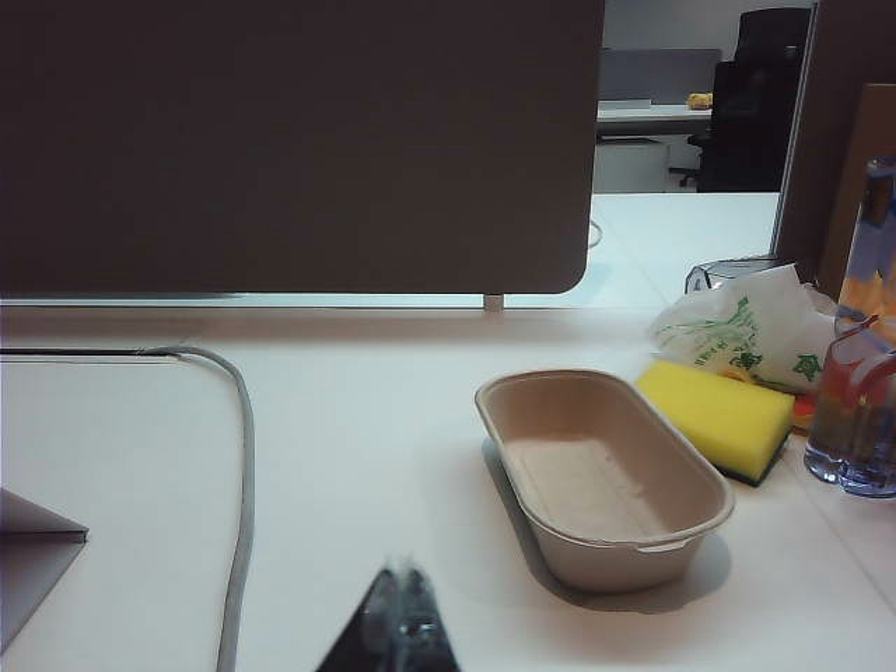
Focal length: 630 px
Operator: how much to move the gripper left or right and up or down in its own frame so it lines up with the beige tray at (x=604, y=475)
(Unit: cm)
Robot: right by 10.1; down by 21.7
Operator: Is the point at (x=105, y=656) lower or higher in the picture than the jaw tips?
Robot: lower
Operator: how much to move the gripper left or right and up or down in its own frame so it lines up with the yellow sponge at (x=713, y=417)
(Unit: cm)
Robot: right by 17.4; down by 18.8
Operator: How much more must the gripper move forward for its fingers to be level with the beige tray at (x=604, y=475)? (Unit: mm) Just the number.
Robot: 249
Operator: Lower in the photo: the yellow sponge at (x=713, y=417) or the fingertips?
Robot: the fingertips
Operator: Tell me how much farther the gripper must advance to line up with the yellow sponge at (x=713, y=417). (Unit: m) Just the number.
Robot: 0.274
